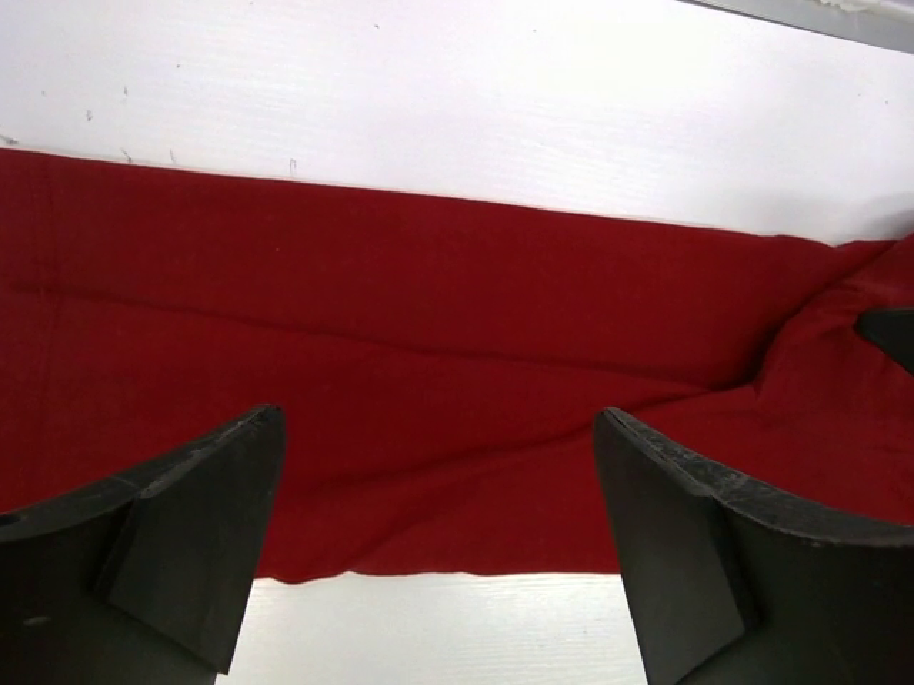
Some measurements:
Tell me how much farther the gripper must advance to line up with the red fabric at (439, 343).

Roughly 4.5in.

